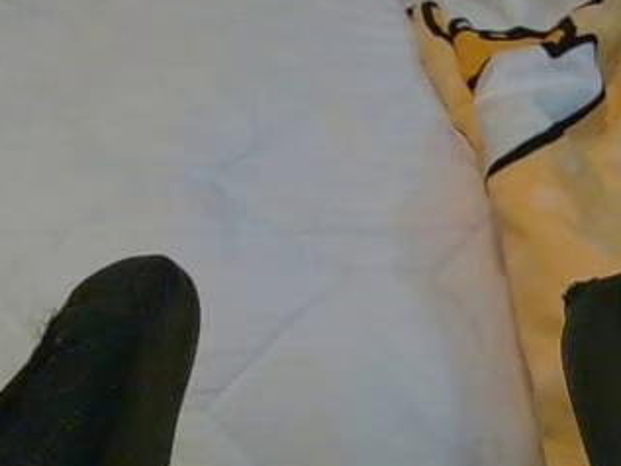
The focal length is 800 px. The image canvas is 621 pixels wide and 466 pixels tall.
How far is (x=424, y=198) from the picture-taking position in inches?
14.17

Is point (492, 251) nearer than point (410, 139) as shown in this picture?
Yes

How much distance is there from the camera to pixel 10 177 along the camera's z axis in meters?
0.390

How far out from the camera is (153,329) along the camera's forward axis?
0.268 feet

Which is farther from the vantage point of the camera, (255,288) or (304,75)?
(304,75)

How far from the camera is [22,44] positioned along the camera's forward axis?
48.7 centimetres

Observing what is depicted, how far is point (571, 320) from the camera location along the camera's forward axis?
101 millimetres

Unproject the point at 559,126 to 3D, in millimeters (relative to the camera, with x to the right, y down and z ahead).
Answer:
(102, -44, 326)

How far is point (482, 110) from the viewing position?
353mm

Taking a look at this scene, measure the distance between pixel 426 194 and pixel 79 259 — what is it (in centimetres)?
15.6

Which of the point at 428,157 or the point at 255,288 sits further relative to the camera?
the point at 428,157

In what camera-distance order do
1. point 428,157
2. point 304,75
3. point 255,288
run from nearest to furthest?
1. point 255,288
2. point 428,157
3. point 304,75

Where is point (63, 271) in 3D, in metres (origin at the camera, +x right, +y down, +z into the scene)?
(-0.106, 0.017, 0.341)

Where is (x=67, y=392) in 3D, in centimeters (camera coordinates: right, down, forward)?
(-2.1, 1.4, 7.0)

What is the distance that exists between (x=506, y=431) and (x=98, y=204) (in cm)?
20.7

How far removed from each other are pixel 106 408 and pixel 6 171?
13.97 inches

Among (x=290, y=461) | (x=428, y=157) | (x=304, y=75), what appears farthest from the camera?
(x=304, y=75)

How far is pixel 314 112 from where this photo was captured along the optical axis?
41.4 cm

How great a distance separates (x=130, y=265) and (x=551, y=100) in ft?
0.896

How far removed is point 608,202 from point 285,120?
0.168 metres

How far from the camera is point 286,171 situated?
38.1cm

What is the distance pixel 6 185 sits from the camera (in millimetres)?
385
